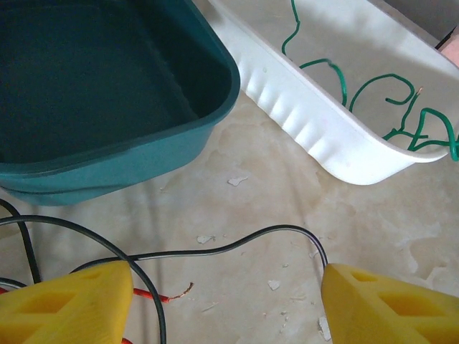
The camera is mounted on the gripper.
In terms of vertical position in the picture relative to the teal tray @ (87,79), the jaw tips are further down.
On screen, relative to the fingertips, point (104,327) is lower.
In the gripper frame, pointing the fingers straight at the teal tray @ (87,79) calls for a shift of 11 centimeters to the left and 4 centimeters up.
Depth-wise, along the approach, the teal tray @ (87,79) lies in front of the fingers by 17 centimeters.
